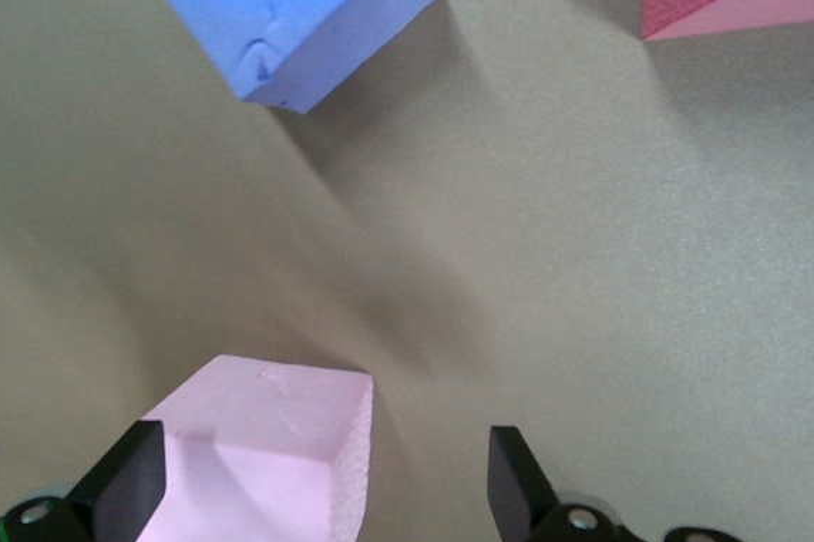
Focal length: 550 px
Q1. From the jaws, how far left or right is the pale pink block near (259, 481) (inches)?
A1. Left: 0.7 inches

